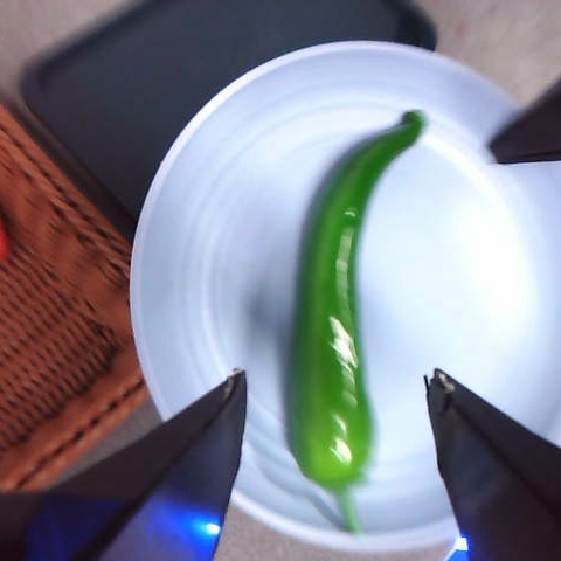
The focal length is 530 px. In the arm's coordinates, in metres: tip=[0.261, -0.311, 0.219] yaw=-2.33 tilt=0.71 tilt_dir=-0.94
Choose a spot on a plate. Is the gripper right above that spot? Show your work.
Plate: pixel (483, 281)
Where the gripper would land: (289, 433)
Error right in the image ≈ 0.083 m
Error up in the image ≈ 0.064 m
Image right, in the arm's axes = (cos(yaw), sin(yaw)) = (cos(-2.33), sin(-2.33)) = (-0.688, -0.725)
Image up, in the arm's axes = (-sin(yaw), cos(yaw)) = (0.725, -0.688)
Move = error right × image right + error up × image up = 0.083 × (-0.688, -0.725) + 0.064 × (0.725, -0.688) = (-0.011, -0.104) m
New position = tip + move = (0.261, -0.311) + (-0.011, -0.104) = (0.250, -0.415) m
Length of the move = √((-0.011)² + (-0.104)²) = 0.105 m
Lined up (within 0.02 m)? 0.105 ≥ 0.02, so no
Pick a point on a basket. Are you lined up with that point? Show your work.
Basket: pixel (48, 374)
Where the gripper would land: (289, 433)
Error right in the image ≈ -0.136 m
Error up in the image ≈ 0.031 m
Image right, in the arm's axes = (cos(yaw), sin(yaw)) = (cos(-2.33), sin(-2.33)) = (-0.688, -0.725)
Image up, in the arm's axes = (-sin(yaw), cos(yaw)) = (0.725, -0.688)
Move = error right × image right + error up × image up = -0.136 × (-0.688, -0.725) + 0.031 × (0.725, -0.688) = (0.116, 0.077) m
New position = tip + move = (0.261, -0.311) + (0.116, 0.077) = (0.377, -0.234) m
Length of the move = √(0.116² + 0.077²) = 0.139 m
Lined up (within 0.02 m)? 0.139 ≥ 0.02, so no
